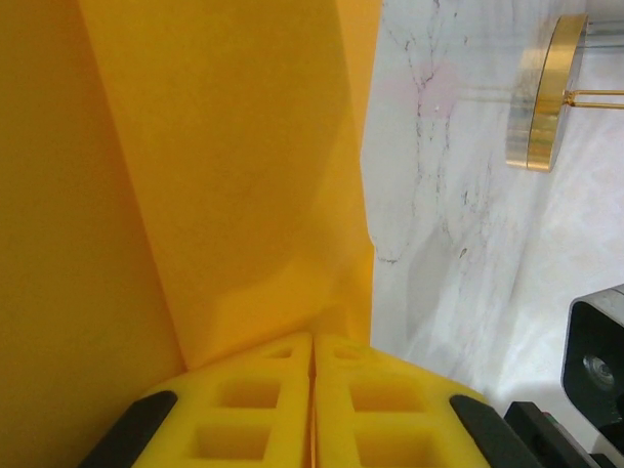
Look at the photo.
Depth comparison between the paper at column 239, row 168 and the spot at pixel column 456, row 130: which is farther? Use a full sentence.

Between the paper at column 239, row 168 and the spot at pixel column 456, row 130, the more distant from the lens is the spot at pixel column 456, row 130.

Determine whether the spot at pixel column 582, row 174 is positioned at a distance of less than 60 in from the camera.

Yep

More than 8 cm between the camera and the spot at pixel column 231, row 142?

Nope

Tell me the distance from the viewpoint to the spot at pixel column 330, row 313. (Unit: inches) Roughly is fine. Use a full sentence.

The estimated depth of the spot at pixel column 330, row 313 from the camera is 4 in.

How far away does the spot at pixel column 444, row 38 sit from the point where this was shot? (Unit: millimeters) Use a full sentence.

Measured from the camera, the spot at pixel column 444, row 38 is 138 mm away.

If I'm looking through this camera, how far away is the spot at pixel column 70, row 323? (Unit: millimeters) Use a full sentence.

The range from the camera to the spot at pixel column 70, row 323 is 51 mm.

